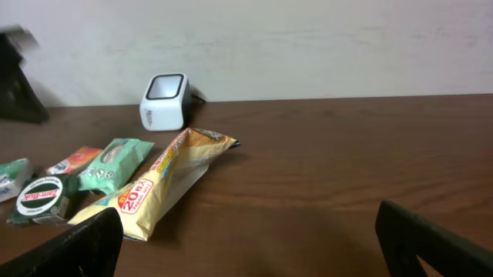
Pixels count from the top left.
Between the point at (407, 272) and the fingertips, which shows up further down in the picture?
The point at (407, 272) is further down in the picture.
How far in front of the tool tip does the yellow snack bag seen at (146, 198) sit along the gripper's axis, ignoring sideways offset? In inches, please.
5.0 in along the approach axis.
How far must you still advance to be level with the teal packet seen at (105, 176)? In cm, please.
Approx. 22.6 cm.
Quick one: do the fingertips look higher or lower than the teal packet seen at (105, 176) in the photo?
In the photo, the fingertips appear lower than the teal packet seen at (105, 176).
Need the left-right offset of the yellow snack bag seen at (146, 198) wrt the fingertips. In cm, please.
My estimate is 9.8 cm left.
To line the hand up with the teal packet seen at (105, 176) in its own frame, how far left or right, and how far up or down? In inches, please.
Go 7.9 in left and 5.0 in down.
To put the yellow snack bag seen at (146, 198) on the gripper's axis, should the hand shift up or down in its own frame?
Go down.
